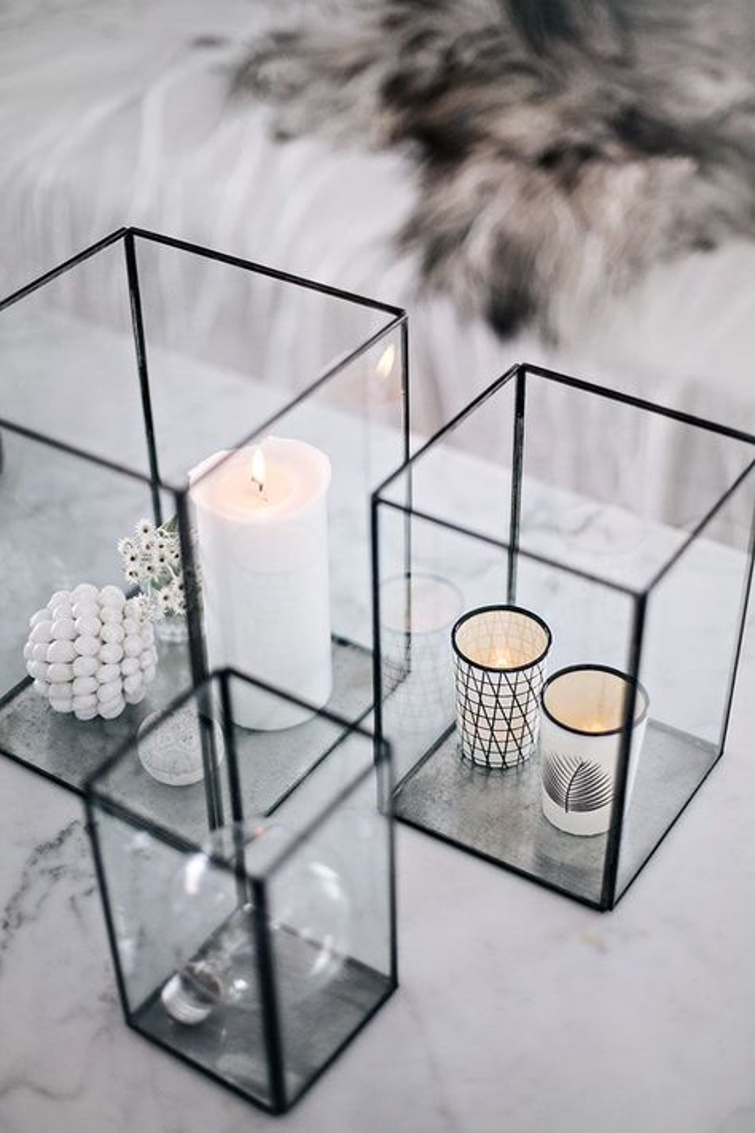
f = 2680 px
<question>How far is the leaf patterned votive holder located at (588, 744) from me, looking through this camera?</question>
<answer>4 feet</answer>
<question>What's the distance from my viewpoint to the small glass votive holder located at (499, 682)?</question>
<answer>5 feet</answer>
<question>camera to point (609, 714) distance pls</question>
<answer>5 feet</answer>
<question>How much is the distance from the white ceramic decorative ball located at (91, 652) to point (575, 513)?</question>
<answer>1 foot</answer>
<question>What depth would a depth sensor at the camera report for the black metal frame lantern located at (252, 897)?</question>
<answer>4 feet</answer>
